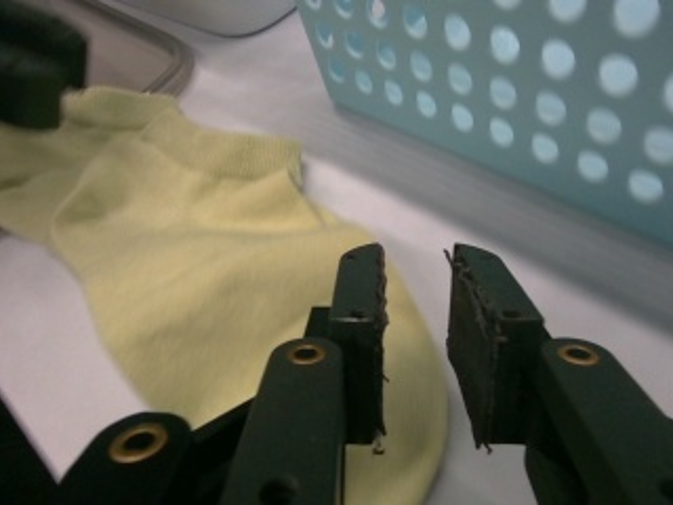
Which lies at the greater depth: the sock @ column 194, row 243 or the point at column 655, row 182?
sock @ column 194, row 243
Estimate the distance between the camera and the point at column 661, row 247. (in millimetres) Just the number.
130
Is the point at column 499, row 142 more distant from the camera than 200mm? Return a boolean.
false
